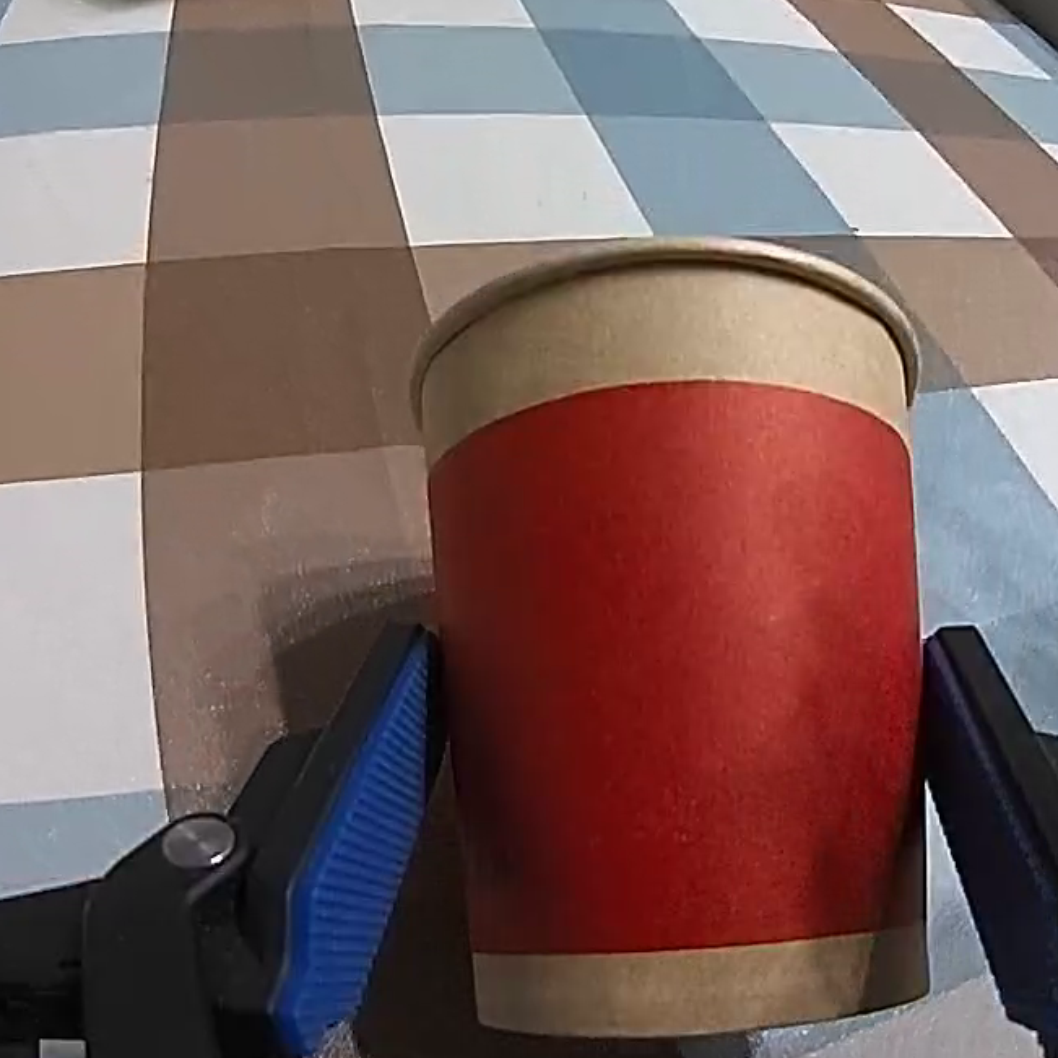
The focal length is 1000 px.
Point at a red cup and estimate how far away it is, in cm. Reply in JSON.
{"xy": [665, 436], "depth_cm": 10.3}
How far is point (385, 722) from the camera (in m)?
0.10
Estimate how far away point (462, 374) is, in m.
0.12
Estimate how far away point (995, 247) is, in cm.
30.4
